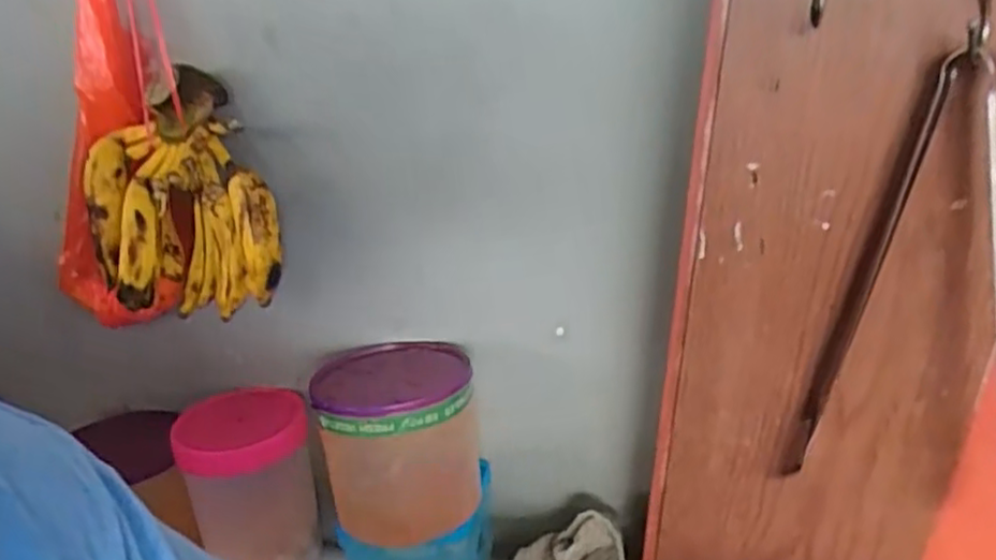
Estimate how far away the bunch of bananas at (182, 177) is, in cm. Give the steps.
Endpoints: (184, 64), (184, 317)
Real span ~ 21.9 cm
Span in pixels = 317 - 64 = 253 px
Focal length ~ 750 px
Depth = focal length * real span / span in pixels = 750 * 21.9 / 253 = 64.9 cm
